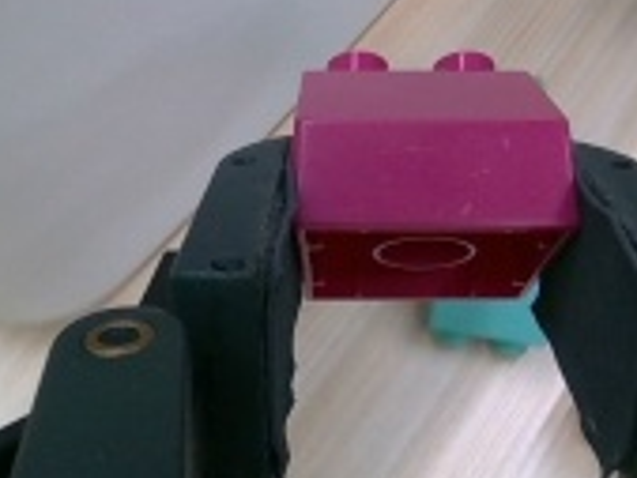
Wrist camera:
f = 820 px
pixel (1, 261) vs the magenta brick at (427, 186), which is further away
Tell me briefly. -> I'd go with pixel (1, 261).
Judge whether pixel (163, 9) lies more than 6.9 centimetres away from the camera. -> yes
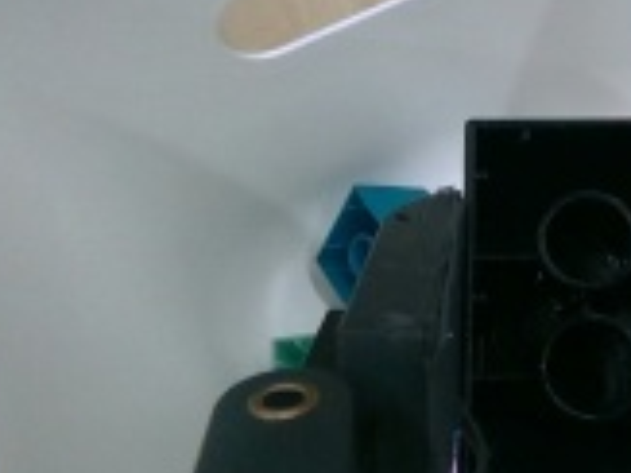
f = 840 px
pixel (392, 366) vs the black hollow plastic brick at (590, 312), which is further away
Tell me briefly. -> I'd go with the black hollow plastic brick at (590, 312).
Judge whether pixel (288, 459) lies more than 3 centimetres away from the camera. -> yes
